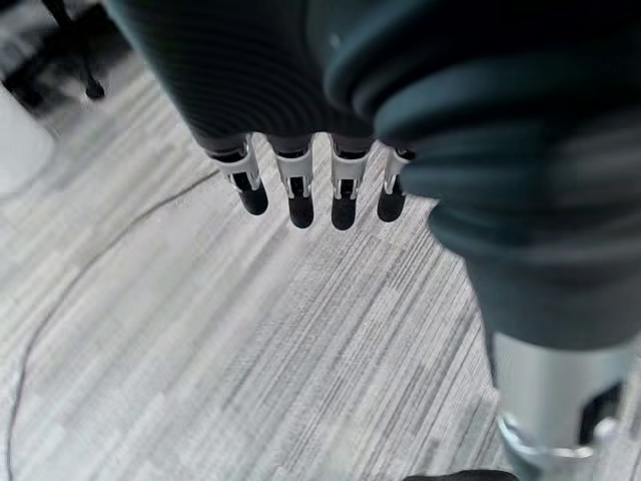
Pixel (364, 411) is how far from the camera, in inches? Leave out the unit. Answer: 19.4
Could you estimate how far pixel (194, 30) is from the camera, in inches? Leave out the unit. Answer: 1.9
Pixel (207, 302): less than 60 inches from camera? Answer: yep
distance camera pixel (503, 60)
Answer in inches. Leave out the unit. Answer: 1.6
